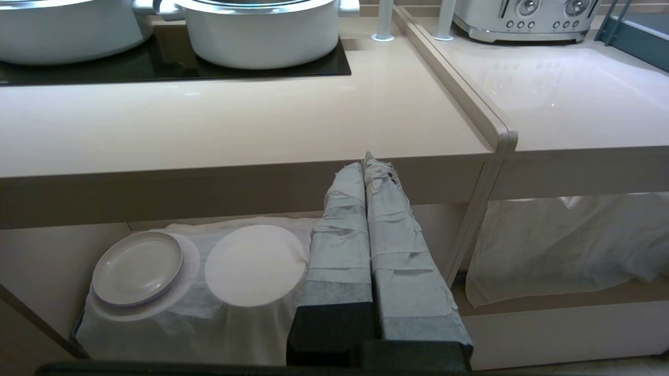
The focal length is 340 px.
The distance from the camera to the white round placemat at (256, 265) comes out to 31.8 inches.
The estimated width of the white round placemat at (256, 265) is 9.3 inches.
